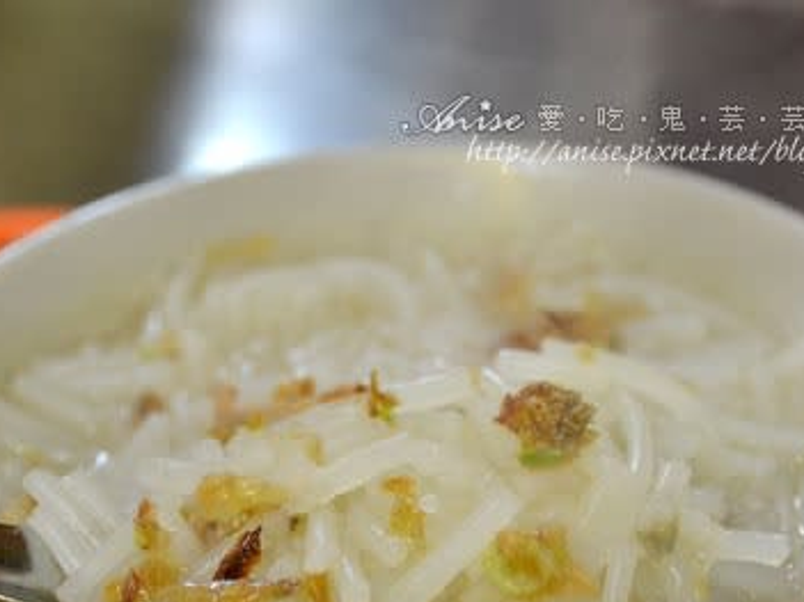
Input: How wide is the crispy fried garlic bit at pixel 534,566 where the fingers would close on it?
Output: 0.010 m
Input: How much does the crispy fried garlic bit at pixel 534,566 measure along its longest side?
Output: 0.014 m
